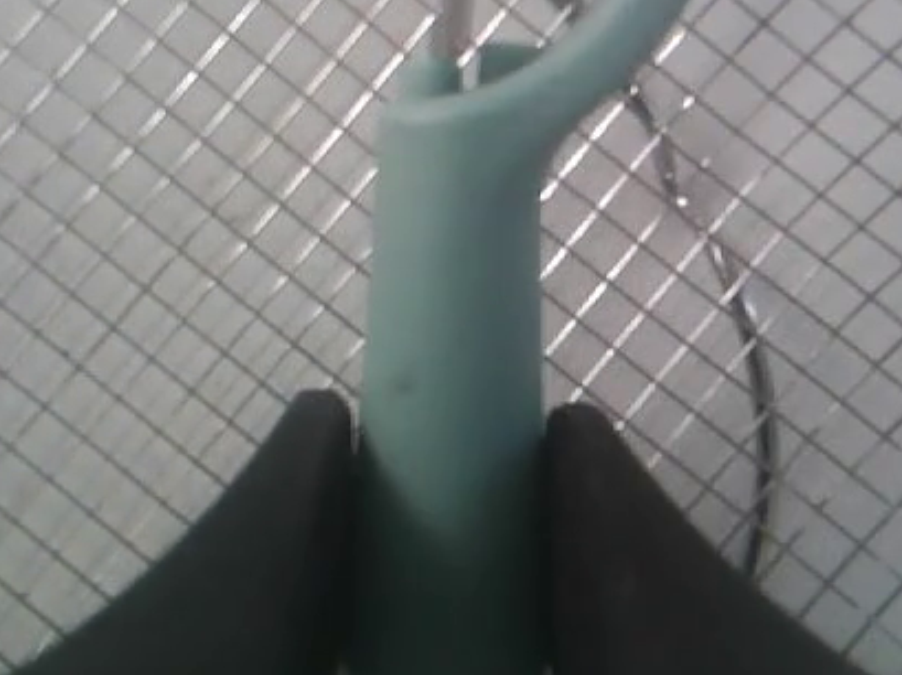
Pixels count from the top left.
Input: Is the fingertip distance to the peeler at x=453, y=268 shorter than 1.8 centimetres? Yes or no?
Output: No
